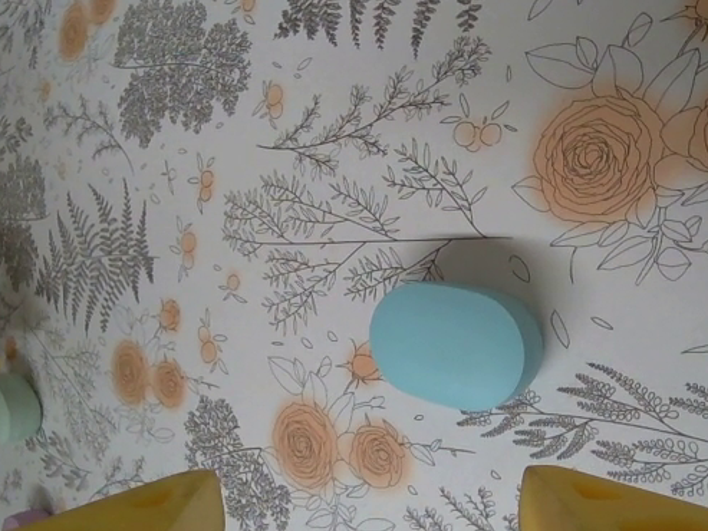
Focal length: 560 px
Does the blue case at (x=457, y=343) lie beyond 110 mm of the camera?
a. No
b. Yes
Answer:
b
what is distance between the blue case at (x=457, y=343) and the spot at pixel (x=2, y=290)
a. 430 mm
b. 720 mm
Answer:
a
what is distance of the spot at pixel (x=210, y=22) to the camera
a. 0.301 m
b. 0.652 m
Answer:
a
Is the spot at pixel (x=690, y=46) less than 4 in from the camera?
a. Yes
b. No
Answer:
b
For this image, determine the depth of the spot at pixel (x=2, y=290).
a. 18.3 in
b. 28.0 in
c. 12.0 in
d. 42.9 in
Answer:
a
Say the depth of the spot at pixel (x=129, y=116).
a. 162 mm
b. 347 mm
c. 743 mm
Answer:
b
